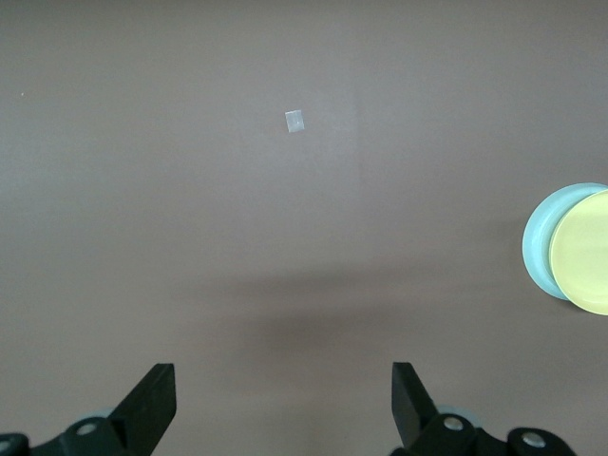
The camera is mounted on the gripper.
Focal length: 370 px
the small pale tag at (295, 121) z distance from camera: 55 cm
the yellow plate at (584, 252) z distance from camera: 52 cm
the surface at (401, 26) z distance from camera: 52 cm
